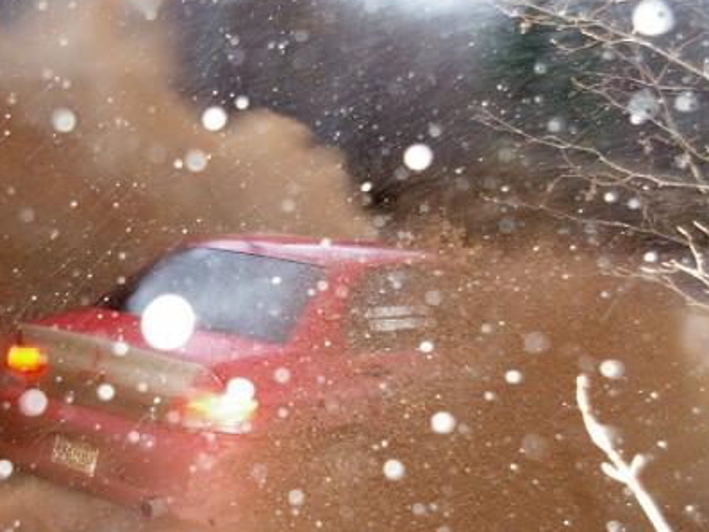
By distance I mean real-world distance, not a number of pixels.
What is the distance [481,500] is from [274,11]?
8.71 metres

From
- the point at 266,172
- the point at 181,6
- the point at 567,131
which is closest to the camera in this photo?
the point at 567,131

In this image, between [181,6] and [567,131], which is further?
[181,6]

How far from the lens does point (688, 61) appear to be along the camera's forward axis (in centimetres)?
416

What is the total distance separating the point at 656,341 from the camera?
824cm

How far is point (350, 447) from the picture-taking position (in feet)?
14.0

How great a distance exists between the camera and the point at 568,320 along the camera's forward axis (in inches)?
323

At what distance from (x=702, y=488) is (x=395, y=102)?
8703 mm

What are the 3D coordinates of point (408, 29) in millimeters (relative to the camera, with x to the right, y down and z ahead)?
(638, -3095, 11906)

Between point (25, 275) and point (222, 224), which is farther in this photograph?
point (222, 224)

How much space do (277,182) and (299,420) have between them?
10.1 m

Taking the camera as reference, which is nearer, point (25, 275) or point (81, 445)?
point (81, 445)

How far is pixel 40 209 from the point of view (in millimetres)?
9365

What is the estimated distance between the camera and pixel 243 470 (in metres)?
3.53

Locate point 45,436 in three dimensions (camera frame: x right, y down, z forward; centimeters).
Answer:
(-143, 79, 377)

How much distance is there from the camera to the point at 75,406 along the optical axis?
12.2ft

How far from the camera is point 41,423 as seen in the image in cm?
378

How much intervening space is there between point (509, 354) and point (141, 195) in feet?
19.6

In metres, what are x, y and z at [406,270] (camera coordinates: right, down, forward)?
(0.27, 0.03, 4.92)

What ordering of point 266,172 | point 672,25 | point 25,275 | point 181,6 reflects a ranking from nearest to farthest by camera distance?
point 672,25, point 25,275, point 181,6, point 266,172

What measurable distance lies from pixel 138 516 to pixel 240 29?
371 inches

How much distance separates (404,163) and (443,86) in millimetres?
2376

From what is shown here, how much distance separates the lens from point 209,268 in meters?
4.42
